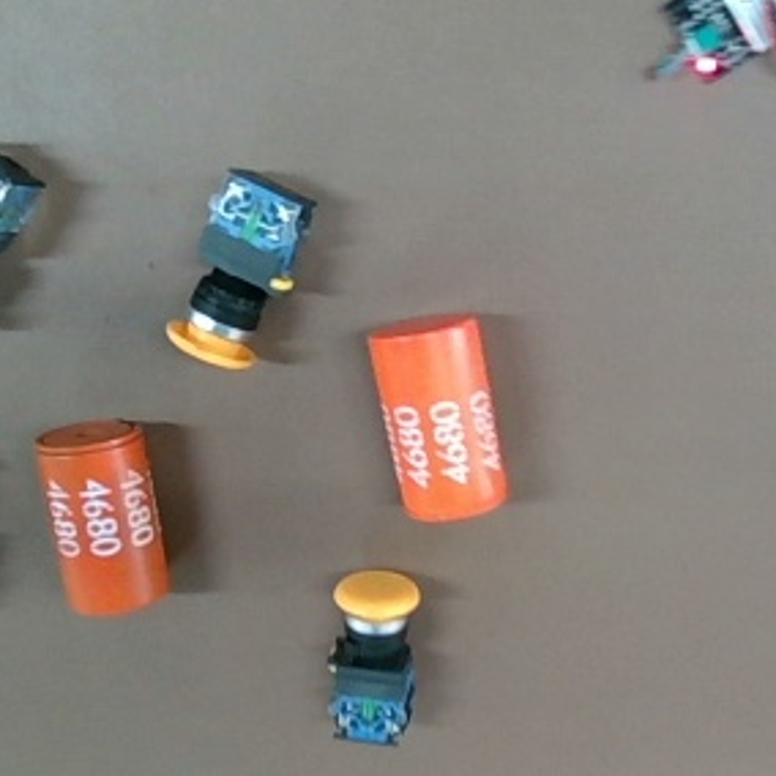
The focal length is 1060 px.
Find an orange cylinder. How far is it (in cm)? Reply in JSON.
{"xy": [97, 476], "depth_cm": 45.6}
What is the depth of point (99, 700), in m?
0.536
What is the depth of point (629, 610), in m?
0.505
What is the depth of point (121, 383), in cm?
48.3
